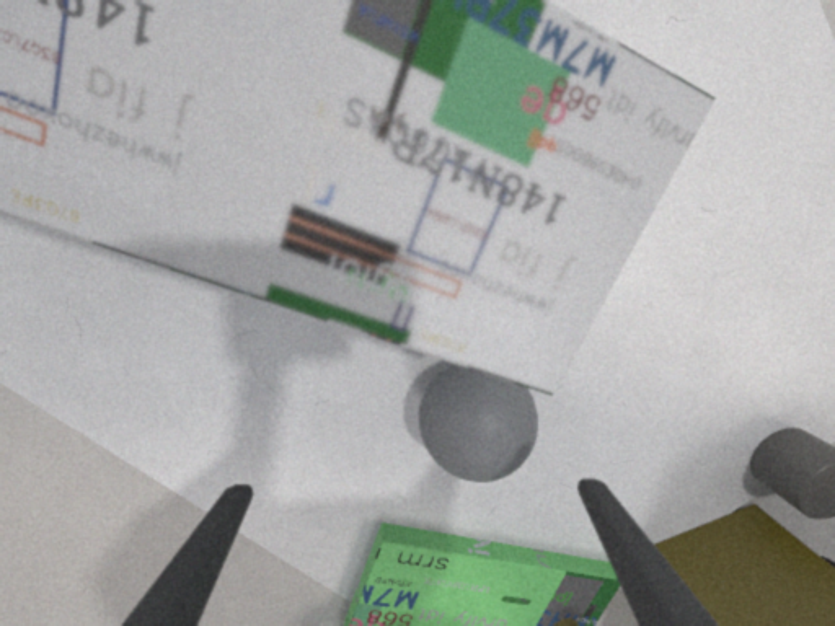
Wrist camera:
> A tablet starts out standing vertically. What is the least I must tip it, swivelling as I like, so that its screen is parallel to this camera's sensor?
Roughly 72 degrees
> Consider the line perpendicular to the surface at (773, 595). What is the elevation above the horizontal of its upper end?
Roughly 0 degrees
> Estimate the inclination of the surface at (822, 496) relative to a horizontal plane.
Roughly 0 degrees
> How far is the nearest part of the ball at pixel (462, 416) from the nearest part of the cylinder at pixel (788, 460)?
Roughly 5 inches
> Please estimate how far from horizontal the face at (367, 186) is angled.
Roughly 0 degrees
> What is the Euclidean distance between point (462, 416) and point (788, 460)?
Roughly 7 inches
